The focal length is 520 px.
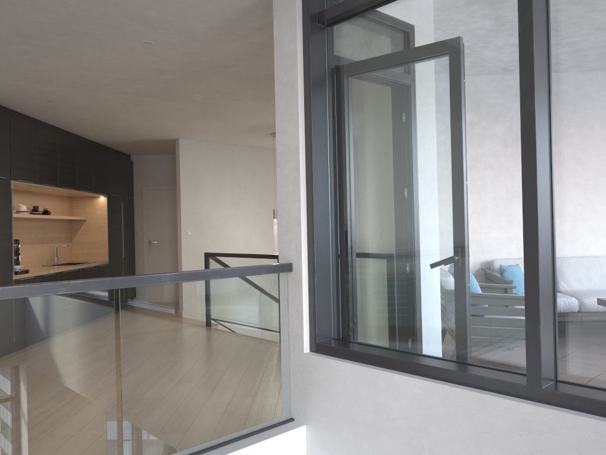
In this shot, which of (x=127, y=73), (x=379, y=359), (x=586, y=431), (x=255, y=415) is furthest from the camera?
(x=127, y=73)

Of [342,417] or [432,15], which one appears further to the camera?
[342,417]

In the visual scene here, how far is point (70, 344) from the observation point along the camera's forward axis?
217 centimetres

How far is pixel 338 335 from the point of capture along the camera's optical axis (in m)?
2.97

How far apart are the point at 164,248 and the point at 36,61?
5581 mm

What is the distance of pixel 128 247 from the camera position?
30.3 feet

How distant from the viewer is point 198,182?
8.16m

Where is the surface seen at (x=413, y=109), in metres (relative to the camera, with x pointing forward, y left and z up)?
(2.58, -0.54, 0.58)

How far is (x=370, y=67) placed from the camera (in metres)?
2.77

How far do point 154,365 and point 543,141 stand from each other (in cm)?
194

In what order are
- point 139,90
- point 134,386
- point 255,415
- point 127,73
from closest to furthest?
point 134,386 < point 255,415 < point 127,73 < point 139,90

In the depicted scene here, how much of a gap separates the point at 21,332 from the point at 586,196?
2245mm

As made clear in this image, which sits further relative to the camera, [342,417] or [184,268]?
[184,268]

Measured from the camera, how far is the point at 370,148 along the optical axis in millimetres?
2780

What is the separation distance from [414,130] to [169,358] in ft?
5.28

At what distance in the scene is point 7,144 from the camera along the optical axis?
5.70 metres

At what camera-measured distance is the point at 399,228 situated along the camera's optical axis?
2.65m

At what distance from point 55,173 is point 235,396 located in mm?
5142

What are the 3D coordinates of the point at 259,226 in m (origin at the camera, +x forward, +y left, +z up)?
(8.97, 0.74, 0.03)

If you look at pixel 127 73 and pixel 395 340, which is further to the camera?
pixel 127 73

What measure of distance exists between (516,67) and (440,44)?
411 millimetres

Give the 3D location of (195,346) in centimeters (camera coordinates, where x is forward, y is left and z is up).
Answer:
(257, 53, -58)

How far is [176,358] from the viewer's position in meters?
2.50
